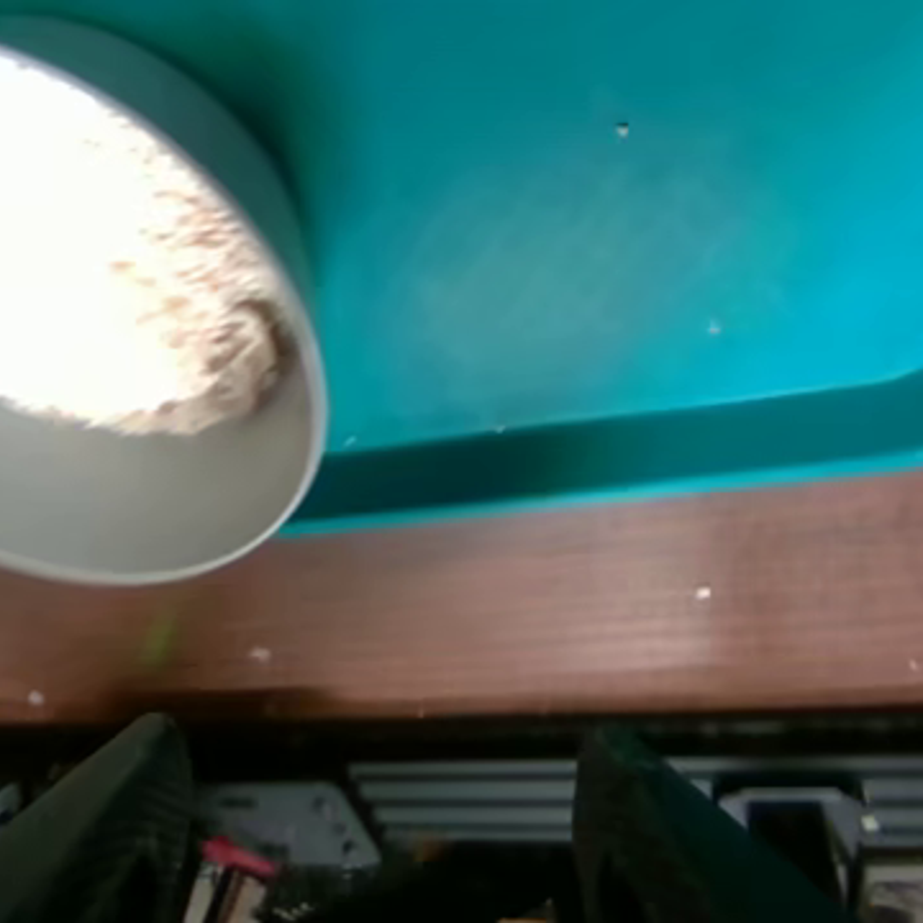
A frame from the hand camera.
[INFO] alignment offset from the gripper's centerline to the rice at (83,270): 2.5in to the left and 1.2in up.
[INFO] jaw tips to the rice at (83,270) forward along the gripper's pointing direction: 4.1in.
